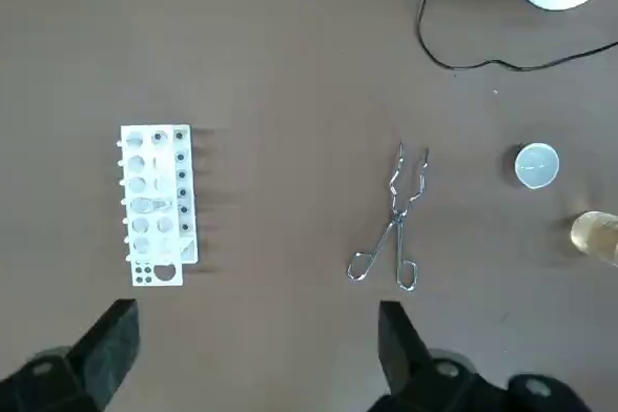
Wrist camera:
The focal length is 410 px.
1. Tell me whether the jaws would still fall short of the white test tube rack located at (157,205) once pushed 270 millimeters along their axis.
yep
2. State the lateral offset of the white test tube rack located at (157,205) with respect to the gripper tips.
left by 171 millimeters
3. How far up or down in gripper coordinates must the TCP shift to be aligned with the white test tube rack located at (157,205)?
down by 43 millimeters
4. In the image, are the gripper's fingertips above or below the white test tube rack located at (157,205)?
below
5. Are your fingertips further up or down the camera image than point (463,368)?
up
